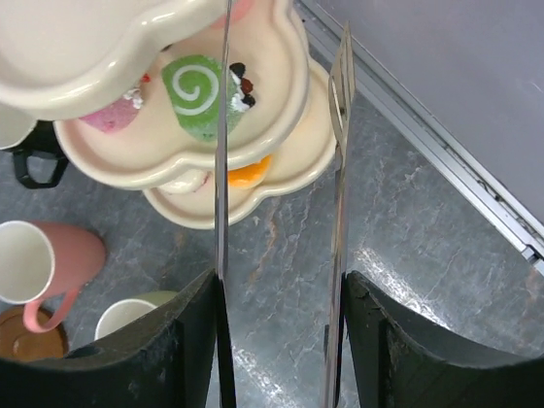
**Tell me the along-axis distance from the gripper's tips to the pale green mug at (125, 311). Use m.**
0.091 meters along the approach axis.

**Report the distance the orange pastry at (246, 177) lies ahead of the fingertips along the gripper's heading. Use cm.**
The orange pastry at (246, 177): 22.4 centimeters.

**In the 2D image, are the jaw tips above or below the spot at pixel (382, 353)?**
In the 2D image, the jaw tips are above the spot at pixel (382, 353).

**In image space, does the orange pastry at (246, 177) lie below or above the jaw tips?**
The orange pastry at (246, 177) appears above the jaw tips in the photo.

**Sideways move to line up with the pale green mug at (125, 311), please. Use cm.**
14.9 centimeters to the left, roughly.

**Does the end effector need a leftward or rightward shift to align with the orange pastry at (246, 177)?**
left

